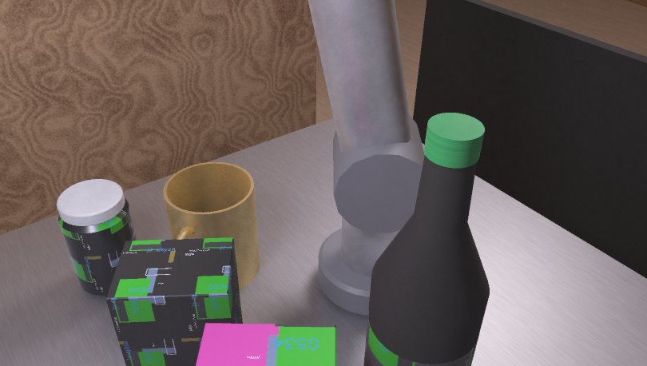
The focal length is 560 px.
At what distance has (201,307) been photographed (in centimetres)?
40.3

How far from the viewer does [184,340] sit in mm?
423

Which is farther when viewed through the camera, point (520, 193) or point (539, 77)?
point (520, 193)

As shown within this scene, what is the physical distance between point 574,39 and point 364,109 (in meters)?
0.435

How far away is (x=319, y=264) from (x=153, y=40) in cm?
45.6

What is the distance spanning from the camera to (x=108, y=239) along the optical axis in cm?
55.8

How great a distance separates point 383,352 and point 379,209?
0.166 m

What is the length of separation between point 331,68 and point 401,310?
0.689 ft

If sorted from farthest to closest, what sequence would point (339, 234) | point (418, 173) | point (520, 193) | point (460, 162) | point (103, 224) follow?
point (520, 193) → point (339, 234) → point (103, 224) → point (418, 173) → point (460, 162)

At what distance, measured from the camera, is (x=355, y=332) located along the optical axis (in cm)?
56.6

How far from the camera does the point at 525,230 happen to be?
69.8 centimetres

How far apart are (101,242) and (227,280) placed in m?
0.210

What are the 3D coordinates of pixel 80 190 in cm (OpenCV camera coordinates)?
(-24.4, 0.8, 56.8)

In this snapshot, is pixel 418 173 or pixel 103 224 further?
pixel 103 224

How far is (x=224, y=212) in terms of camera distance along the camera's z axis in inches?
21.37

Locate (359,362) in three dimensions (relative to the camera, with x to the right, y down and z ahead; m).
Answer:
(0.034, 0.171, 0.536)

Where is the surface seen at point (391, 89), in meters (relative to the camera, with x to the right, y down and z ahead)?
(0.056, -0.078, 0.466)

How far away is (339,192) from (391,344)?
172 mm

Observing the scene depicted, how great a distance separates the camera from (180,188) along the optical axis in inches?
23.77

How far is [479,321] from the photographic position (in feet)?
1.158

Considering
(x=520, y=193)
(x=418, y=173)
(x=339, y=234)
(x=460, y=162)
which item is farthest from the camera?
(x=520, y=193)

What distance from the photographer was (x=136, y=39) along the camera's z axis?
0.823 m
